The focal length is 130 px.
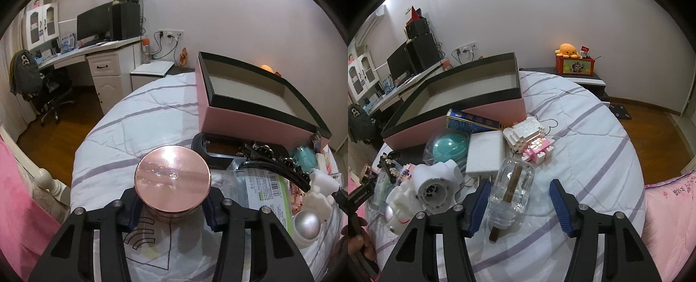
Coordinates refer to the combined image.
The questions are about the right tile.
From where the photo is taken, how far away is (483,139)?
148mm

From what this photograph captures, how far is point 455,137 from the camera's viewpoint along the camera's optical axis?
6.02 inches

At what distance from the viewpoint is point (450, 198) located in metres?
0.120

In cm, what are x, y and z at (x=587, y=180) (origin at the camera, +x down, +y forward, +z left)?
(3.2, 11.8, -6.8)

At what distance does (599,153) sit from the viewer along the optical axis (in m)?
0.135

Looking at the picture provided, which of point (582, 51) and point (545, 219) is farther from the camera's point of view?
point (582, 51)

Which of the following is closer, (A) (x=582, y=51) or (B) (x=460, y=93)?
(B) (x=460, y=93)

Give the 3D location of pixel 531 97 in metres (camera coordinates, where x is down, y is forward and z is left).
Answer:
(-0.089, 0.220, -0.020)

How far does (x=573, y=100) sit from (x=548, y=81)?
8.2cm

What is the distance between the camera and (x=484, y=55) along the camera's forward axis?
106.8cm

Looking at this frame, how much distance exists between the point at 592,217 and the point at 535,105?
178 millimetres

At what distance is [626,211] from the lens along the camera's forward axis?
0.291 feet

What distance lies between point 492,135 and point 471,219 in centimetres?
10.0

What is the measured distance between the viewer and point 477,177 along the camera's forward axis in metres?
0.134

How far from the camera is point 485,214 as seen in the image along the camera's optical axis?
0.369 ft

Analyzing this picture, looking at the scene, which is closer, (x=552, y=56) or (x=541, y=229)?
(x=541, y=229)

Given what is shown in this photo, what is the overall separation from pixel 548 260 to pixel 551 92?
0.243 m
